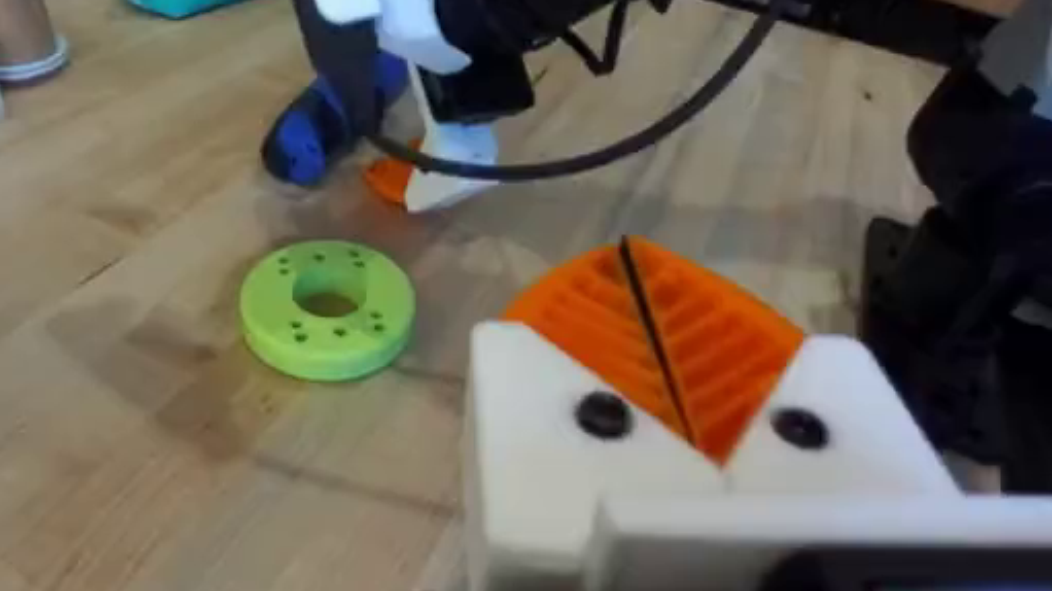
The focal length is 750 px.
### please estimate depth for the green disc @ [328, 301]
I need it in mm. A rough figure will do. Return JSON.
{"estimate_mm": 402}

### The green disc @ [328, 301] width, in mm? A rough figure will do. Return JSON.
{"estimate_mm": 87}

